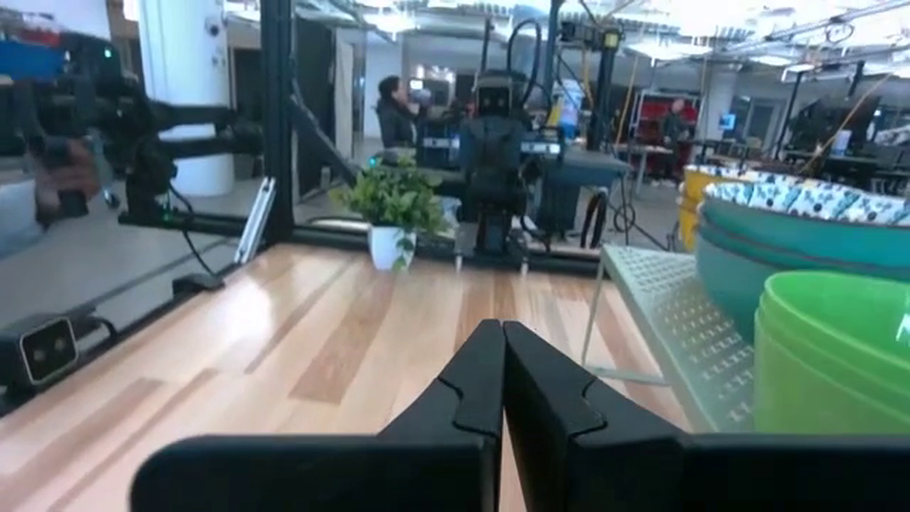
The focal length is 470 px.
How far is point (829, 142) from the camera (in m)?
3.73
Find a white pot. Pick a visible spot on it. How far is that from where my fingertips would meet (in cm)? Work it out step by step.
Where the fingertips would meet: at (501, 340), depth ≈ 10.9 cm
White pot: at (387, 235), depth ≈ 67.4 cm
Ahead = object depth - fingertip depth = 67.4 - 10.9 = 56.5 cm
Right of the fingertips ≈ -11.0 cm
Down from the fingertips ≈ -5.6 cm
Total distance = sqrt(ahead^2 + right^2 + down^2) = sqrt(56.5^2 + (-11.0)^2 + (-5.6)^2) = 57.8 cm
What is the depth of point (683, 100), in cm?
415.6
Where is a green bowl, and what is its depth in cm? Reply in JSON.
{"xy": [806, 404], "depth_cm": 14.2}
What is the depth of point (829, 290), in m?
0.19
